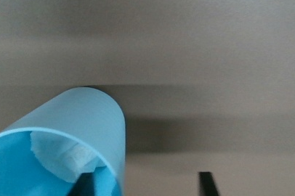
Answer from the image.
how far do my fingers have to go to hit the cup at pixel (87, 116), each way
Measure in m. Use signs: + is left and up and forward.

[0.033, 0.040, -0.002]

